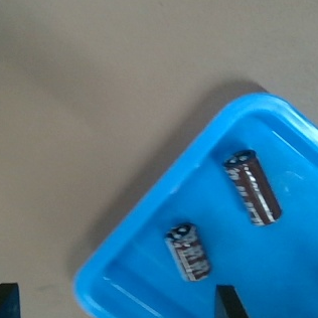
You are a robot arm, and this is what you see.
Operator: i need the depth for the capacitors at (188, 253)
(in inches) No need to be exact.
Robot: about 14 inches
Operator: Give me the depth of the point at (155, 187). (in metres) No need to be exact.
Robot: about 0.32 metres
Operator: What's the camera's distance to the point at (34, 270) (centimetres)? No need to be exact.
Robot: about 39 centimetres
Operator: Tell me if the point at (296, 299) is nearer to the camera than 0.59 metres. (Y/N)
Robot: Y
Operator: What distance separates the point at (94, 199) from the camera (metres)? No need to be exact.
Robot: about 0.36 metres
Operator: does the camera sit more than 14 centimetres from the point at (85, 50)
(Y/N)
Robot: Y
